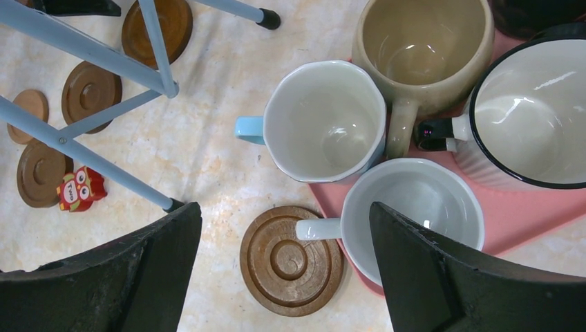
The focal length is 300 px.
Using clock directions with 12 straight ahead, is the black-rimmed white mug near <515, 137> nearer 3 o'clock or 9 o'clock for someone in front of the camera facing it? 9 o'clock.
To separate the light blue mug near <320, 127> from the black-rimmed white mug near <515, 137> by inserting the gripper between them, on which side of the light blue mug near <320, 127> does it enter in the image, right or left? Right.
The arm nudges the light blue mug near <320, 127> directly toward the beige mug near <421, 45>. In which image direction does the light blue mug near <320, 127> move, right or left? Right.
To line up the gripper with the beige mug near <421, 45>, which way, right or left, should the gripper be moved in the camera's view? Right.
